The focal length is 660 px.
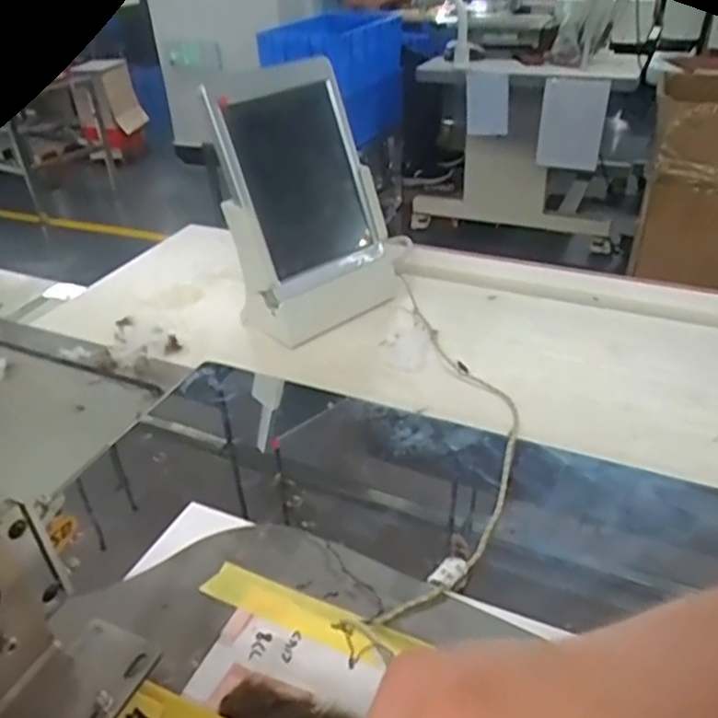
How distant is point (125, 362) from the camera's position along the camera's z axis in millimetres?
631

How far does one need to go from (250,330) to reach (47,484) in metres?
0.26

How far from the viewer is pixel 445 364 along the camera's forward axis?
620 millimetres

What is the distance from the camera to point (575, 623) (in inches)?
14.82

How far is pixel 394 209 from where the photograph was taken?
2.91m

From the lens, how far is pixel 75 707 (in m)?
0.33

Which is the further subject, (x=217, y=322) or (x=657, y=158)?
(x=657, y=158)

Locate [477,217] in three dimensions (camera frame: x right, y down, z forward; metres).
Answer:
(0.516, -0.616, 2.862)

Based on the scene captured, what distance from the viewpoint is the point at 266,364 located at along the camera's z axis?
2.074ft

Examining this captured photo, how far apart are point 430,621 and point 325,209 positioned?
419 mm

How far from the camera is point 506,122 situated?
8.343 feet

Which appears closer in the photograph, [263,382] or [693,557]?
[693,557]

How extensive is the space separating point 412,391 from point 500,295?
0.662 feet

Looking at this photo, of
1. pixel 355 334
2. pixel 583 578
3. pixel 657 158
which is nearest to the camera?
pixel 583 578

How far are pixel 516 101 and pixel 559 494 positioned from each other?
2296 mm

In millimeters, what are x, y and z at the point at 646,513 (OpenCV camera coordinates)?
(191, 103, 436)

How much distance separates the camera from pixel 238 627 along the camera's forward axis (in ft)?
1.25

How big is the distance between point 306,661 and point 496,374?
31.9 cm

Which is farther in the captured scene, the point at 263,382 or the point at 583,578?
the point at 263,382

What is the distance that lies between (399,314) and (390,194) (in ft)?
7.45

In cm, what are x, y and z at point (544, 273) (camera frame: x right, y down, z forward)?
(20.6, -9.4, 72.7)

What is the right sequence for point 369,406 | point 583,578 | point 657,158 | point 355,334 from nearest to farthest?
point 583,578
point 369,406
point 355,334
point 657,158

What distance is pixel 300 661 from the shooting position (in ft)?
1.19
